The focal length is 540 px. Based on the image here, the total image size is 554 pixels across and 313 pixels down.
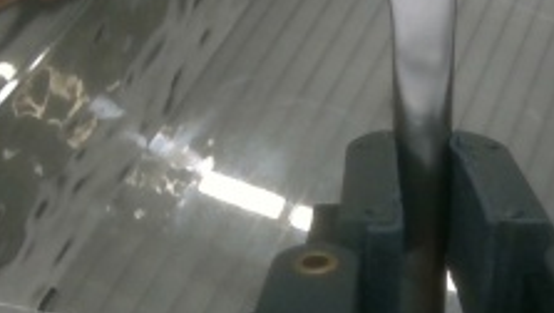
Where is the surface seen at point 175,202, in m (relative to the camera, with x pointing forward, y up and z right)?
(0.203, -0.016, -0.035)

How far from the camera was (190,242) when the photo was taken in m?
0.198

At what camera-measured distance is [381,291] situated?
6.9cm

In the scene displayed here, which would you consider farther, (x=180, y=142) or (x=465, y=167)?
(x=180, y=142)

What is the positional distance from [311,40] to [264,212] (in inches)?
2.88

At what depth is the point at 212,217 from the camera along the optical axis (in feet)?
0.656

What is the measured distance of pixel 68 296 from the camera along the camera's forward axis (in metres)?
0.194

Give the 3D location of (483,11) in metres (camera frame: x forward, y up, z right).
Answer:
(0.223, 0.064, 0.090)

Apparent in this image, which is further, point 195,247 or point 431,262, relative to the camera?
point 195,247

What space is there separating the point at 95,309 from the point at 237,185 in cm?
6.1

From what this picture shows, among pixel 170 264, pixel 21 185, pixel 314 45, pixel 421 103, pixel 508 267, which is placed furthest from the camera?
pixel 314 45

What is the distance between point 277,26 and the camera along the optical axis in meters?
0.224

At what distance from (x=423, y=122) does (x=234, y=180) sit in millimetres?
124

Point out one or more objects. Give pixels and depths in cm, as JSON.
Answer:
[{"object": "knife", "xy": [413, 3], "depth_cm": 8.7}]

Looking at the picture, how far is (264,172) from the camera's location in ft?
0.671

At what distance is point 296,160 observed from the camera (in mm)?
205

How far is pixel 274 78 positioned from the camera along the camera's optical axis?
0.217 metres

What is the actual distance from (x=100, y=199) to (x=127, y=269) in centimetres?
2.5
